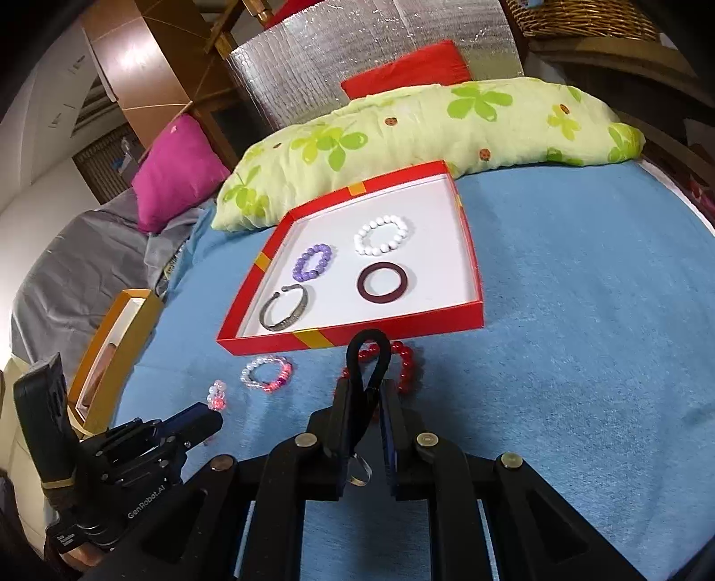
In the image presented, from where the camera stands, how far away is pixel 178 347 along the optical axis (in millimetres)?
365

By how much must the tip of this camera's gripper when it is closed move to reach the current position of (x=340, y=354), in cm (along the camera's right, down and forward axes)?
(-2.0, -0.4, 9.9)

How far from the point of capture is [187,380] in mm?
299

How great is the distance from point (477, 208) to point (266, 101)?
39.09 inches

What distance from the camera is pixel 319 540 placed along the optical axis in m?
0.14

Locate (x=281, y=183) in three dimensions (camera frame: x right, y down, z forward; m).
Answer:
(-0.140, -0.228, 0.422)

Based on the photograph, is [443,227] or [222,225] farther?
[222,225]

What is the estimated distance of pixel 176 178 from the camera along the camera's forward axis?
650 mm

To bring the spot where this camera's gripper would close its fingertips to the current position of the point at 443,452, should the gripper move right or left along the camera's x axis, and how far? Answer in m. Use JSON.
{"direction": "right", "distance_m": 0.022}

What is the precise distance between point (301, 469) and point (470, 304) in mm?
147

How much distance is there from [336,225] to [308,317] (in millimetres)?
164

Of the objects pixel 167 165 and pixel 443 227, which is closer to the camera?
pixel 443 227

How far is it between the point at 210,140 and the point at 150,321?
677 mm

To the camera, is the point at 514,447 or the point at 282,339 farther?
the point at 282,339

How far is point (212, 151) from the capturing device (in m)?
0.69

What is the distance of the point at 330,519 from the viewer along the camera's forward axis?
0.14 metres

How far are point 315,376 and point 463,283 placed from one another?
0.15 m

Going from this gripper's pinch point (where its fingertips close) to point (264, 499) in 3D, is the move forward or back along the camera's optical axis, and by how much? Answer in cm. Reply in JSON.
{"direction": "back", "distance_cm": 7.7}

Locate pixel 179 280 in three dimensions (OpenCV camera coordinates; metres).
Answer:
(-0.457, -0.087, 0.573)

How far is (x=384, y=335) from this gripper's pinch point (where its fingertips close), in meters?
0.03

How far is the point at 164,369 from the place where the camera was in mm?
347

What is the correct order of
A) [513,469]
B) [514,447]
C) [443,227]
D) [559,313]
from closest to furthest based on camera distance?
[513,469] < [514,447] < [559,313] < [443,227]

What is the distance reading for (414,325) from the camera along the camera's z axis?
0.20 metres

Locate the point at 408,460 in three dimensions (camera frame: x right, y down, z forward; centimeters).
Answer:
(1.3, 4.2, 7.1)

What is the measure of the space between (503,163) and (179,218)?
2.922 ft

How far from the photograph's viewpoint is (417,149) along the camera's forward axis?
33.4 cm

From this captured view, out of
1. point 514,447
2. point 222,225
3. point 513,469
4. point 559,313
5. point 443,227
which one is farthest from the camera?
point 222,225
